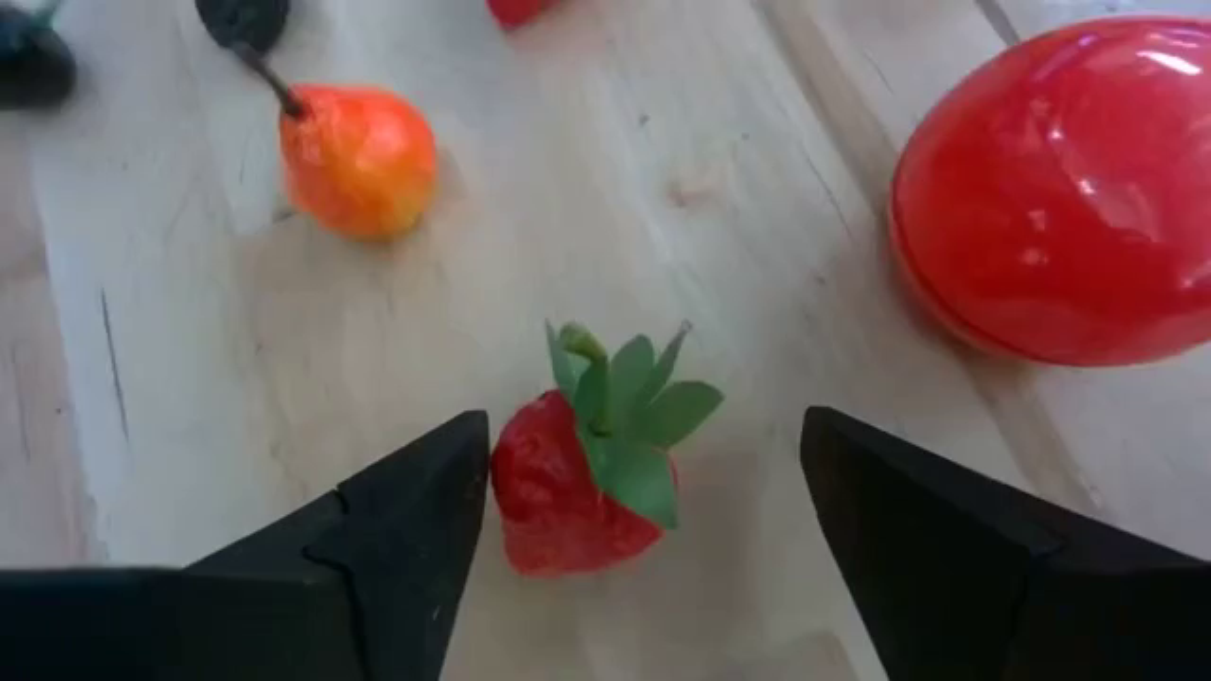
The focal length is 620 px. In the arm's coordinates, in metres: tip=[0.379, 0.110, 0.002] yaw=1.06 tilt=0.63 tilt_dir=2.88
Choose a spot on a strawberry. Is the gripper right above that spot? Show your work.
Strawberry: at (581, 466)
Going straight down, the gripper lands at: (662, 441)
Gap right in the picture ~ -0.011 m
Gap up in the picture ~ -0.005 m
Picture right, in the arm's axes = (cos(yaw), sin(yaw)) = (cos(1.06), sin(1.06)) = (0.489, 0.872)
Picture up, in the arm's axes = (-sin(yaw), cos(yaw)) = (-0.872, 0.489)
Move = gap right * picture right + gap up * picture up = -0.011 * (0.489, 0.872) + (-0.005) * (-0.872, 0.489) = (-0.001, -0.012) m
New position = tip + move = (0.379, 0.110) + (-0.001, -0.012) = (0.378, 0.098) m
Length of the move = sqrt((-0.001)**2 + (-0.012)**2) = 0.012 m
Lined up (within 0.02 m)? 0.012 < 0.02, so yes
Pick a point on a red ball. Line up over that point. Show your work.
Red ball: at (1053, 188)
Going straight down, the gripper lands at: (662, 441)
Gap right in the picture ~ 0.056 m
Gap up in the picture ~ 0.031 m
Picture right, in the arm's axes = (cos(yaw), sin(yaw)) = (cos(1.06), sin(1.06)) = (0.489, 0.872)
Picture up, in the arm's axes = (-sin(yaw), cos(yaw)) = (-0.872, 0.489)
Move = gap right * picture right + gap up * picture up = 0.056 * (0.489, 0.872) + 0.031 * (-0.872, 0.489) = (0.000, 0.064) m
New position = tip + move = (0.379, 0.110) + (0.000, 0.064) = (0.379, 0.174) m
Length of the move = sqrt(0.000**2 + 0.064**2) = 0.064 m
Lined up before the move (within 0.02 m)? 0.064 >= 0.02, so no
